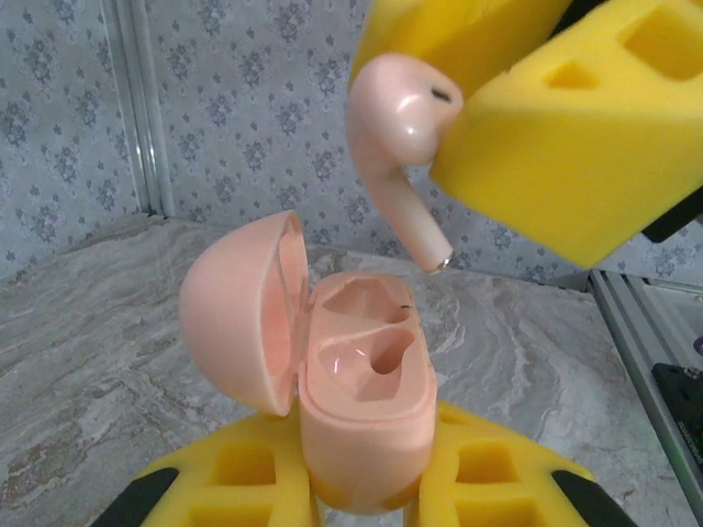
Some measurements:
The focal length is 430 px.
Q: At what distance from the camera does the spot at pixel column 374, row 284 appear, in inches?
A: 4 inches, roughly.
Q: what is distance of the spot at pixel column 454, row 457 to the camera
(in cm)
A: About 6 centimetres from the camera.
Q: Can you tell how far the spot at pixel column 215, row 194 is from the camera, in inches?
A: 29 inches or so.
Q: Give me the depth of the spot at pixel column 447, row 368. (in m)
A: Close to 0.44 metres.
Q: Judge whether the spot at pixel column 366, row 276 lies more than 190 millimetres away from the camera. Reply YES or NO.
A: NO.
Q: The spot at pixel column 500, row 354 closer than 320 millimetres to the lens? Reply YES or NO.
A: NO.
